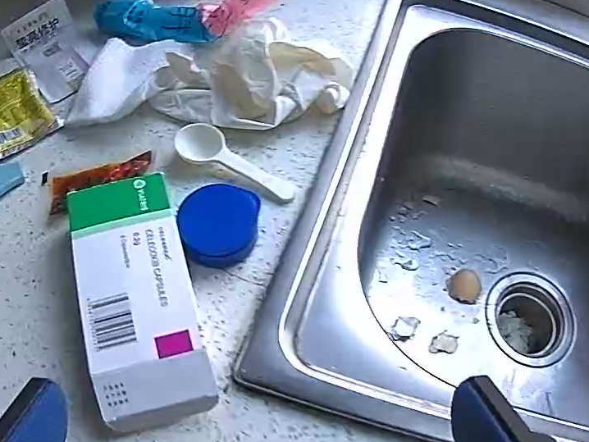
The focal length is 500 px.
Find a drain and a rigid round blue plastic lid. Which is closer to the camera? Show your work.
Drain: at (528, 317), depth ≈ 46.6 cm
Rigid round blue plastic lid: at (218, 217), depth ≈ 25.9 cm
Comparison: 25.9 < 46.6
Closer: rigid round blue plastic lid
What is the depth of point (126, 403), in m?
0.211
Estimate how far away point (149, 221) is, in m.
0.252
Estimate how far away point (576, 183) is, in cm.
48.7
